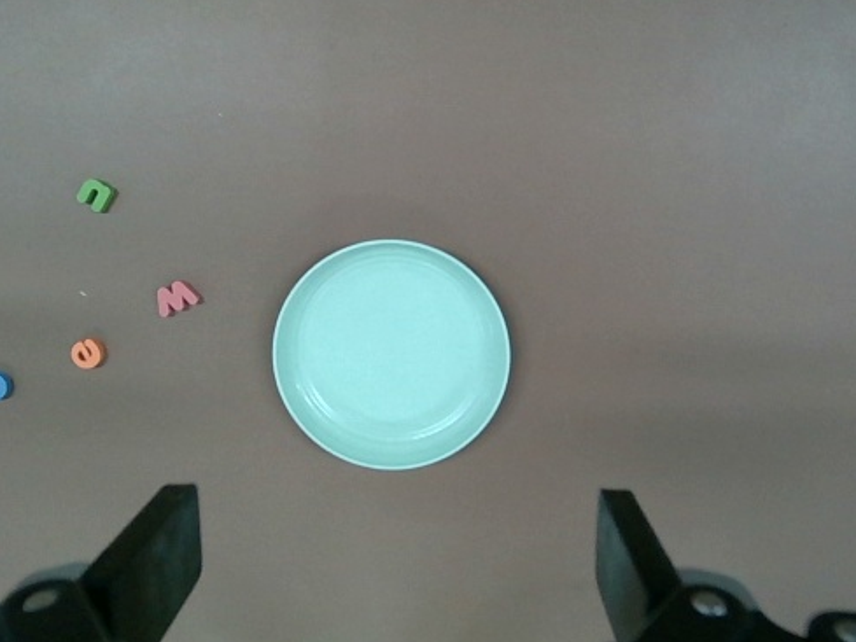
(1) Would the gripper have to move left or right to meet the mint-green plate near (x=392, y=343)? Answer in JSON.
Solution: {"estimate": "left"}
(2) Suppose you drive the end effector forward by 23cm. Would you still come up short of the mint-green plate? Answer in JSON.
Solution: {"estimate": true}
